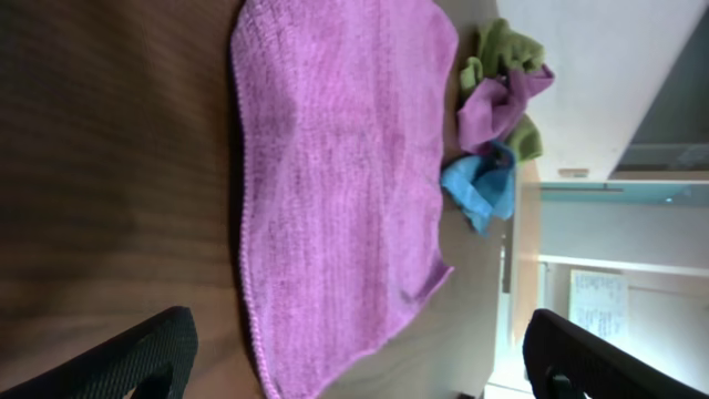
Comparing pixel [205, 294] with pixel [686, 161], the nearer to the camera is pixel [205, 294].
Comparing pixel [122, 261] with pixel [283, 334], the nearer to the camera is pixel [122, 261].
Comparing pixel [619, 356] with pixel [259, 88], the nearer to the camera is pixel [619, 356].
The distance between the camera and pixel [579, 274] comes out to 3148 mm.
Between pixel [283, 334] and pixel [619, 356], the distance is 151 mm.
The direct distance between pixel [122, 261] and pixel [686, 161] works out to 2331 mm.
